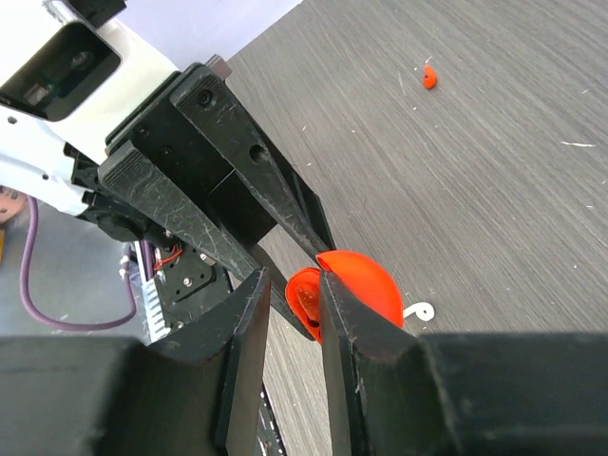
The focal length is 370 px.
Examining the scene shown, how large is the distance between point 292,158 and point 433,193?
0.18 metres

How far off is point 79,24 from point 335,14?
1.567 ft

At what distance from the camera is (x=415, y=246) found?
1.196ft

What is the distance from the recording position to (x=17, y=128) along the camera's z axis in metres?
0.26

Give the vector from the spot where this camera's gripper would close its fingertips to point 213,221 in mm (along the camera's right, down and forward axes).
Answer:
(-38, -23, 24)

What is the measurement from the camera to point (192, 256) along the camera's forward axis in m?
0.47

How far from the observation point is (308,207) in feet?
0.70

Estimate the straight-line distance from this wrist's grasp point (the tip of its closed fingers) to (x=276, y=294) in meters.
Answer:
0.03

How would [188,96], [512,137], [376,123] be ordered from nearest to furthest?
[188,96]
[512,137]
[376,123]

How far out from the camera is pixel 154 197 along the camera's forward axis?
6.52 inches

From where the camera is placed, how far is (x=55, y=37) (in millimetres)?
124

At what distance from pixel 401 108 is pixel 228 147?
0.31 metres

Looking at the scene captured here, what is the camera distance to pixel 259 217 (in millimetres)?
220

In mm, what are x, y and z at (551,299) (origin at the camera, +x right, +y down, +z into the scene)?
(205, 55, 300)

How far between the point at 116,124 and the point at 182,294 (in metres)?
0.32

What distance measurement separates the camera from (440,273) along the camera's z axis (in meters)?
0.35

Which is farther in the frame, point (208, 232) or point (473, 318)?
point (473, 318)

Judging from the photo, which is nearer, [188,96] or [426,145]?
[188,96]

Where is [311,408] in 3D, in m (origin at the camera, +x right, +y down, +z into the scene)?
(0.012, 0.168, 0.356)

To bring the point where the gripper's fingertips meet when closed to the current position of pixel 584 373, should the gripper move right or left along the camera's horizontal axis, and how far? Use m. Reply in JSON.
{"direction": "right", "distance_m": 0.027}

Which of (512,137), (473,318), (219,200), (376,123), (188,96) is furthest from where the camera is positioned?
(376,123)

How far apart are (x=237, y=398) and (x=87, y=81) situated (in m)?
0.14

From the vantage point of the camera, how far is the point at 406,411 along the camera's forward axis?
0.04m

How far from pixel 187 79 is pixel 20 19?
0.191 ft

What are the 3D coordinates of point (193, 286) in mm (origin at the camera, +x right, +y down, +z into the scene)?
(-130, 67, 460)

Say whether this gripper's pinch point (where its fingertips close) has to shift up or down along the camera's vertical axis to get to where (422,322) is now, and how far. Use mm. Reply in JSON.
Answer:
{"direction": "down", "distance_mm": 64}
